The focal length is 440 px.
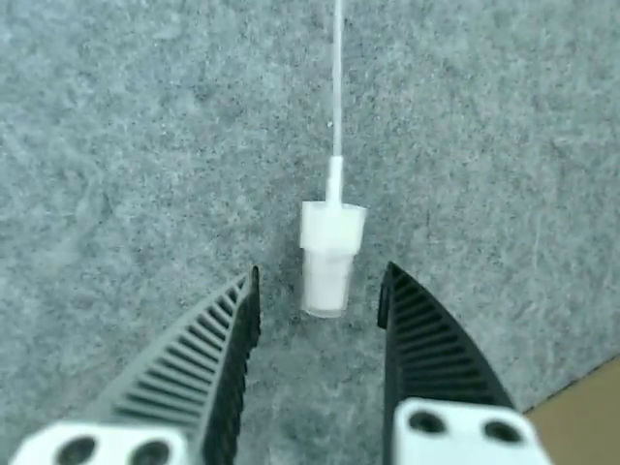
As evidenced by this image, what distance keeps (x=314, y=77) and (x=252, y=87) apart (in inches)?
0.91

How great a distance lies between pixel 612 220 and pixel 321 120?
0.15 m

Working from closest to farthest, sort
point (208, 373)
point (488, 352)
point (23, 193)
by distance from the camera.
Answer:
point (208, 373) → point (23, 193) → point (488, 352)

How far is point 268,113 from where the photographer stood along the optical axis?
0.16m

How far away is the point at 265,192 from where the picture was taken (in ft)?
0.54

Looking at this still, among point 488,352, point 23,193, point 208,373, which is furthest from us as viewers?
point 488,352

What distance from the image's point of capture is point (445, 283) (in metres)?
0.19

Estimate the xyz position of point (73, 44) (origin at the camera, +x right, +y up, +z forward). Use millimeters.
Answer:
(-74, 61, 138)

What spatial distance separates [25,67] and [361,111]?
0.11 metres

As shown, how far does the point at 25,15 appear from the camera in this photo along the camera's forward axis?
0.435 ft

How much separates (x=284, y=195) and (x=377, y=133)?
4.4cm

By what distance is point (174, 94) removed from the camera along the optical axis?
0.15 meters

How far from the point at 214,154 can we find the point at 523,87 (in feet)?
0.43

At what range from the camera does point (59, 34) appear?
0.447 ft

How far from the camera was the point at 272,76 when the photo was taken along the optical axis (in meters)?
0.15

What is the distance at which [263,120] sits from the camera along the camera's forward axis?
0.16 meters

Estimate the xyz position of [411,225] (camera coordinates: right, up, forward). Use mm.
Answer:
(43, 5, 182)

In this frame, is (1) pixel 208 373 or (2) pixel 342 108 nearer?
(1) pixel 208 373

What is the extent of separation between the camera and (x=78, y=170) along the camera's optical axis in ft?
0.48

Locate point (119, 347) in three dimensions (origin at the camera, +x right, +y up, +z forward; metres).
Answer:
(-0.069, -0.040, 0.160)

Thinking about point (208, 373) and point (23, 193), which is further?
point (23, 193)

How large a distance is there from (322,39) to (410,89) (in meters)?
0.04

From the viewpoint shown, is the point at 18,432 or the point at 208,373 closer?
the point at 208,373
